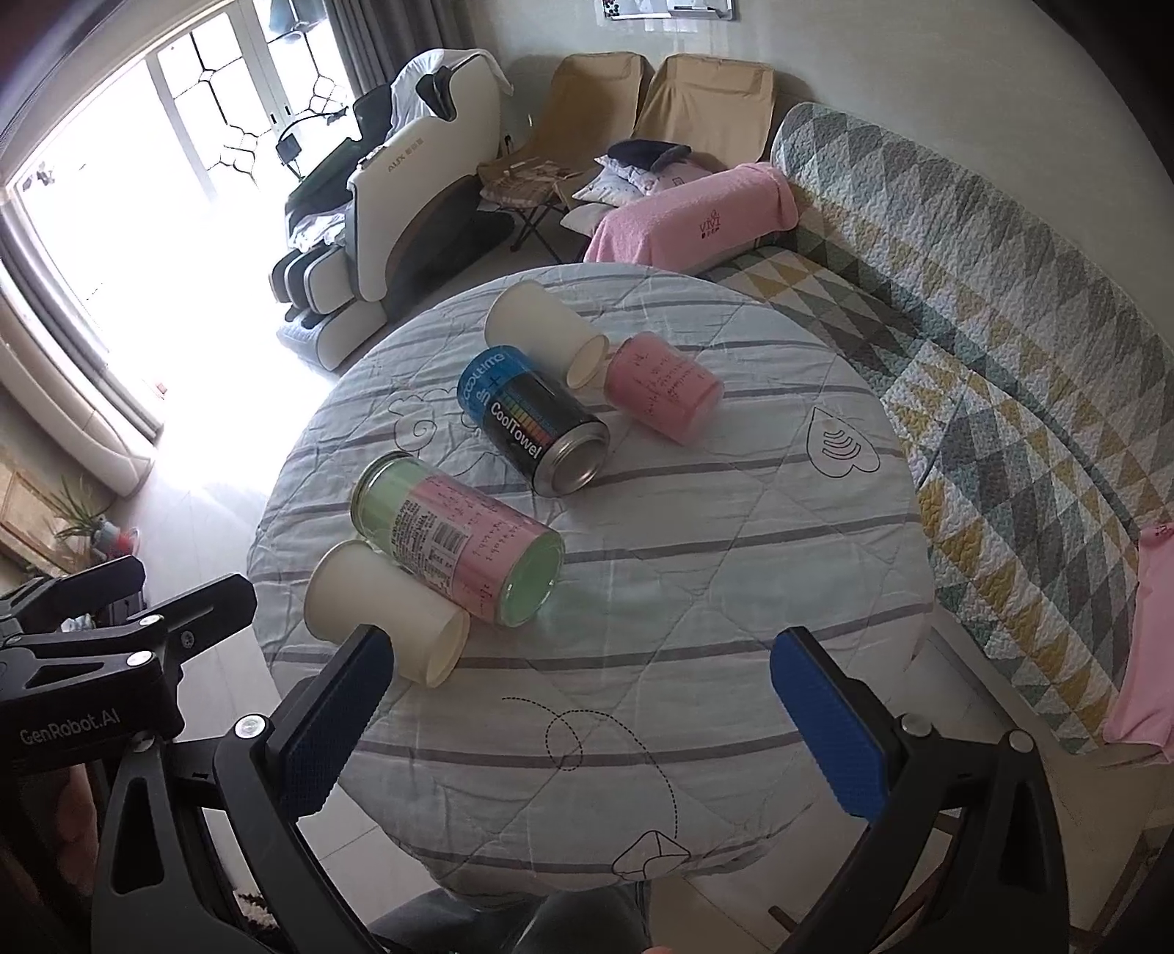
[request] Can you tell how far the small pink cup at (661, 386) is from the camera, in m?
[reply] 0.293m, roughly.
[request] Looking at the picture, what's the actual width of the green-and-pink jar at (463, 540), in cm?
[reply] That'd be about 6.5cm.
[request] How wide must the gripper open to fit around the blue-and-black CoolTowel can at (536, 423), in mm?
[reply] The blue-and-black CoolTowel can at (536, 423): about 60mm.
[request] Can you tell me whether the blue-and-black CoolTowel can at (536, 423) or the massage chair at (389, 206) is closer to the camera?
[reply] The blue-and-black CoolTowel can, it seems.
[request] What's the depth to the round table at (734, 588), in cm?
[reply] Depth: 27.0cm.
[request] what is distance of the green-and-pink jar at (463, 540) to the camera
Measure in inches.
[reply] Estimated at 9.5in.
